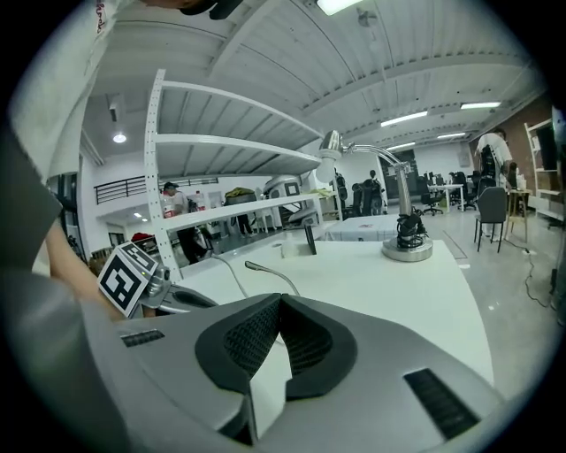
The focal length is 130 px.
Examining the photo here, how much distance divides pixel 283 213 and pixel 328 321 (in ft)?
14.107

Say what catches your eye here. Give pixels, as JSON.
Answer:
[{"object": "desk lamp", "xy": [407, 246]}]

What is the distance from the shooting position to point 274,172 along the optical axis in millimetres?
1623

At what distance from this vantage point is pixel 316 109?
79.41 inches

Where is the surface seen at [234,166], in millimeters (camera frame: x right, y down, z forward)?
(-450, -556, 1147)

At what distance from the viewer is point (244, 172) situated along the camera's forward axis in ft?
4.534

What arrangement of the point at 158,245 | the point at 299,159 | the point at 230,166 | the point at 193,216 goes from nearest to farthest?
the point at 158,245 → the point at 193,216 → the point at 230,166 → the point at 299,159

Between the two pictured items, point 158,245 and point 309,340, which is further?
point 158,245

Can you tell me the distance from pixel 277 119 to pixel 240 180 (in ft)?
12.335

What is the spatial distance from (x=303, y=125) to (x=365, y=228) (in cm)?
128.0

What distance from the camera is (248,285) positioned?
354mm

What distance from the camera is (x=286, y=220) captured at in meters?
4.208

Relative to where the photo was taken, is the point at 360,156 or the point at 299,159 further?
the point at 360,156

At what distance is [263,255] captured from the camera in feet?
1.956

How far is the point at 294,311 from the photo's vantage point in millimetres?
83

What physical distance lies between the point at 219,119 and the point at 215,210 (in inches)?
35.65

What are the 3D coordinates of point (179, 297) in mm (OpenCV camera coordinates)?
(-171, 119, 173)

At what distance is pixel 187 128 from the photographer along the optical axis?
33.63 inches
